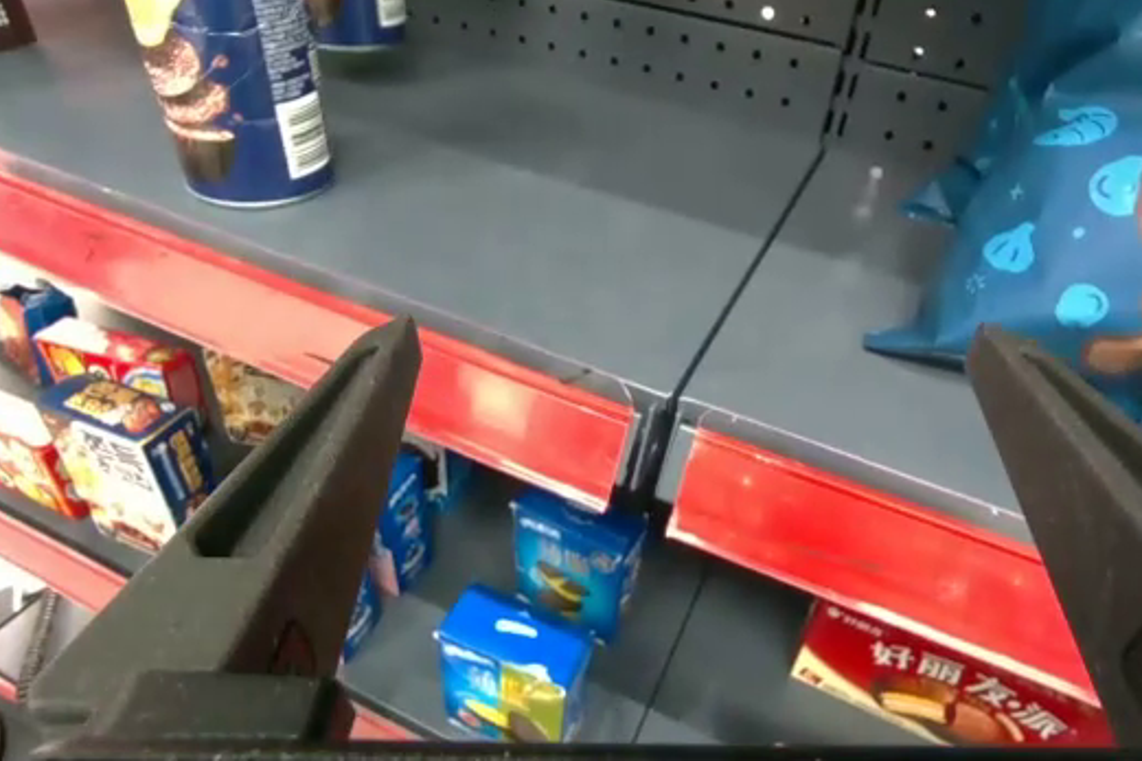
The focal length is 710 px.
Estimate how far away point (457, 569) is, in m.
0.66
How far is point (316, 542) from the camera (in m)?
0.08
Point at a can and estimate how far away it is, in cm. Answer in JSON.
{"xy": [220, 25], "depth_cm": 27.3}
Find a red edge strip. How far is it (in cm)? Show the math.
Position in the image: (834, 538)
Opposite edges: (879, 605), (915, 508)
Size in the image = √((915 - 879)² + (605 - 508)²) = 103 px
True size ≈ 3.6 cm
Distance = focal length · true size / size in the image = 710 · 3.6 / 103 = 24.8 cm
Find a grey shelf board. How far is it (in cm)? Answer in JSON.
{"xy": [731, 702], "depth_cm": 60.1}
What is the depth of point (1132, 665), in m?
0.08
